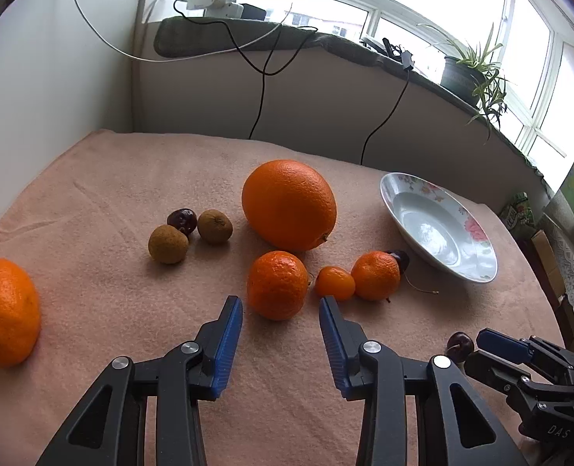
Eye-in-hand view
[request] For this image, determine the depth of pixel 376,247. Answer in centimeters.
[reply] About 21.8 centimeters from the camera.
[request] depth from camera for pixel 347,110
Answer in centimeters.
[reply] Maybe 41.3 centimeters.
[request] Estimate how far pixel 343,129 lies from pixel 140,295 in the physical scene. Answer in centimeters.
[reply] Looks like 44.8 centimeters.
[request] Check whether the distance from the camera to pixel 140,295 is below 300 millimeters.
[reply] Yes
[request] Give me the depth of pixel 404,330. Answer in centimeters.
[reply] 15.3 centimeters or so.
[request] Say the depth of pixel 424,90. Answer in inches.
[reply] It's about 15.1 inches away.
